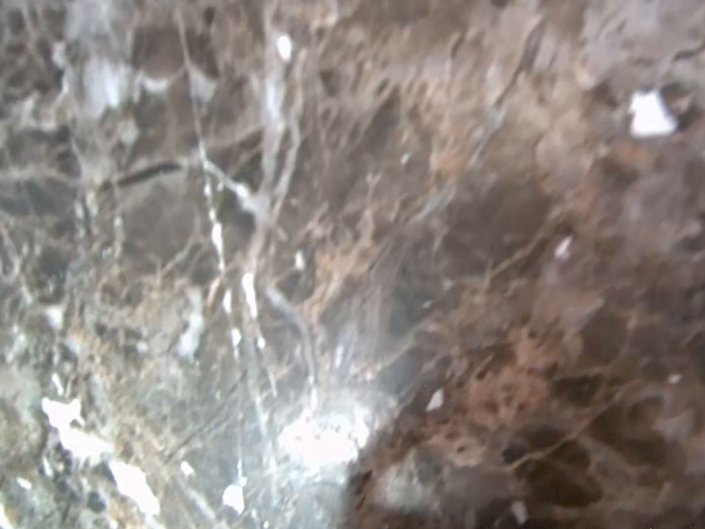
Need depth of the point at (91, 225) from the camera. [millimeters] 124 millimeters
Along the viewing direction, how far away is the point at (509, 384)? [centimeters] 9 centimeters
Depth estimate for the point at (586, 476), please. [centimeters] 8 centimeters
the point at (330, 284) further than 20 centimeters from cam No
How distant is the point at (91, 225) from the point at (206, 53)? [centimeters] 5 centimeters
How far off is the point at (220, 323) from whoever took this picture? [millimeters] 113 millimeters
